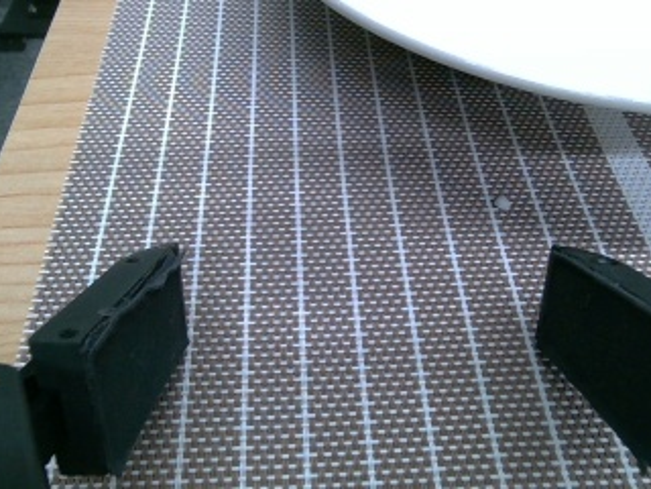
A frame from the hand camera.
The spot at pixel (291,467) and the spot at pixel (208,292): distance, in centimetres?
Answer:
4.3 cm.
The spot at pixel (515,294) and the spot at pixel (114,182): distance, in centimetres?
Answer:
10.8 cm.
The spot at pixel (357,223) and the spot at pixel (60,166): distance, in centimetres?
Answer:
8.5 cm.
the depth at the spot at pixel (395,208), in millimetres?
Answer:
117 mm.
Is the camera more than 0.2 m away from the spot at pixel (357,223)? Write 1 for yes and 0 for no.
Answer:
0
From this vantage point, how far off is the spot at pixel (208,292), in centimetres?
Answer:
10.5 cm.
